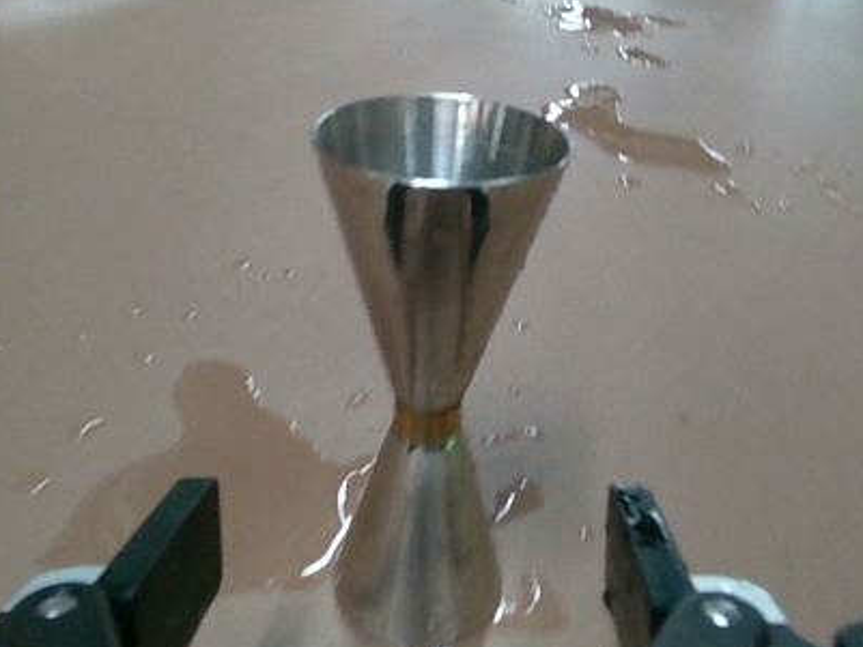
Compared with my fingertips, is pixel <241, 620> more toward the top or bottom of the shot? bottom
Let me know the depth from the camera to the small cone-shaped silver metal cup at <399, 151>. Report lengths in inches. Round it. about 7 inches
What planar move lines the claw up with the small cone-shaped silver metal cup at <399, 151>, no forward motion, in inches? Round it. left by 0 inches, then up by 3 inches
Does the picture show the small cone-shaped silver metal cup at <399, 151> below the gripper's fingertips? no
